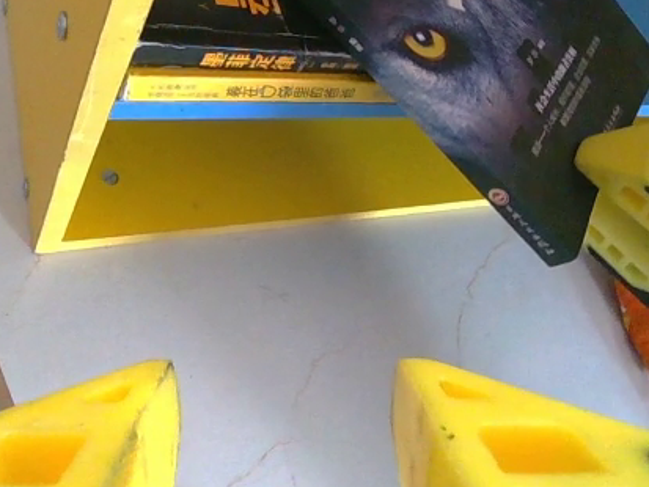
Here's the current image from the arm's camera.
Told to pick the object farther left in the photo, which should the robot choose: the yellow-spined book at pixel 242,90 or the wolf-face book at pixel 448,7?
Answer: The yellow-spined book
If crop_x is updated from the yellow-spined book at pixel 242,90's center x to the wolf-face book at pixel 448,7's center x, does the crop move toward the right or left?
Answer: Right
